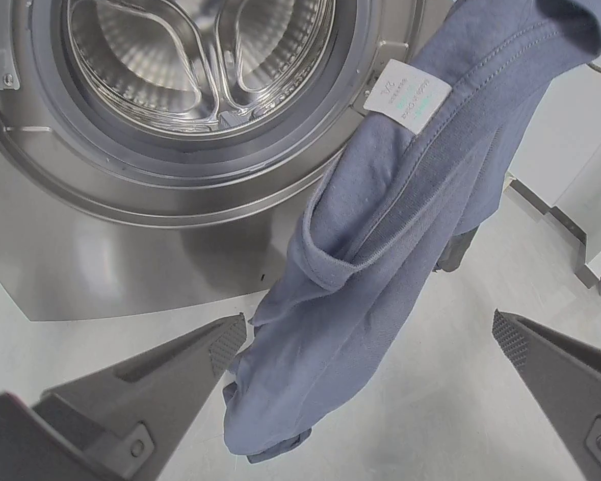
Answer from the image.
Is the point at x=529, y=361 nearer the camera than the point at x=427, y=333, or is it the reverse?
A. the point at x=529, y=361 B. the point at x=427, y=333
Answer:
A
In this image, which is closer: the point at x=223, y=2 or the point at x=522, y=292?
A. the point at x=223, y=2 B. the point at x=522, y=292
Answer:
A
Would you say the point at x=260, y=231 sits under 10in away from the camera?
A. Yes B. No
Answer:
B
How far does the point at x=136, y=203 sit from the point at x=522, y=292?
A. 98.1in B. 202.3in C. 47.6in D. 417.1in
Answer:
C
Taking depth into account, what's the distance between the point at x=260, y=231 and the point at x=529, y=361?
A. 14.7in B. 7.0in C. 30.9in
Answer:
A
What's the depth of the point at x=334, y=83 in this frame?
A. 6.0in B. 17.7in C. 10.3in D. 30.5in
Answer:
C
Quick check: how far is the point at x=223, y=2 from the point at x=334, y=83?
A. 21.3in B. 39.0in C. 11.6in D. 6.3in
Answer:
C
